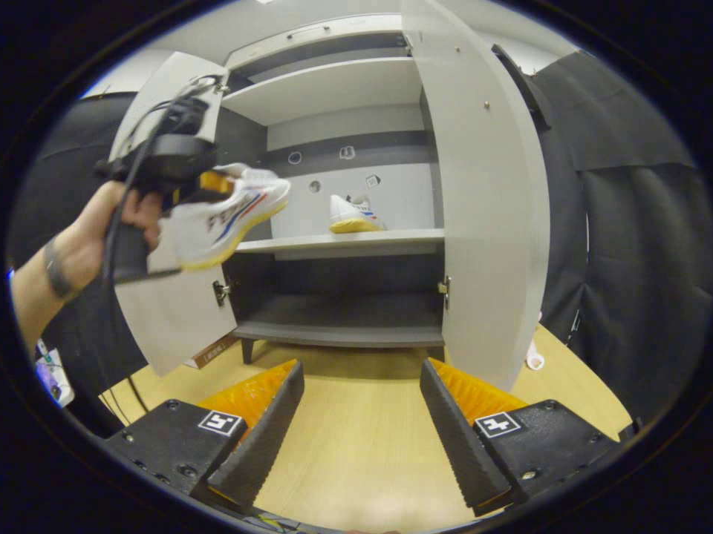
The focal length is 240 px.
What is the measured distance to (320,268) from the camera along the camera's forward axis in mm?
706

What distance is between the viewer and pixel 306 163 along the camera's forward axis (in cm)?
66.1

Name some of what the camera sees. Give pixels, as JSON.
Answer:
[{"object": "shoe cabinet", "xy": [344, 90]}]

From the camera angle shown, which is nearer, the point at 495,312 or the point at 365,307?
the point at 495,312

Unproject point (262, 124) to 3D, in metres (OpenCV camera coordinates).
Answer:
(-0.318, -0.544, 0.620)

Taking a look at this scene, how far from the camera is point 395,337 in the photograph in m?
0.41

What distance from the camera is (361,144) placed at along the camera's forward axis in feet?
2.02

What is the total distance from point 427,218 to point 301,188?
0.39m

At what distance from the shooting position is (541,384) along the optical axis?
32.8cm

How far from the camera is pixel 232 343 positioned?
0.62 meters

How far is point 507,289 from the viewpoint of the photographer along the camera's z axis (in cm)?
15.3

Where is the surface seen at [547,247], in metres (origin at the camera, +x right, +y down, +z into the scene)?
(0.120, -0.015, 0.114)

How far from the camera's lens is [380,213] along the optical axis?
25.75 inches

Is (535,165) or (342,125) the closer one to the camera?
(535,165)

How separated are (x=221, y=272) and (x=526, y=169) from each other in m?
0.55

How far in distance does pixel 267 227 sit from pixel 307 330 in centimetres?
41.5

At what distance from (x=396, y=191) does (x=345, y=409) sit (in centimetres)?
61.2

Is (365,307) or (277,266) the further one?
(277,266)
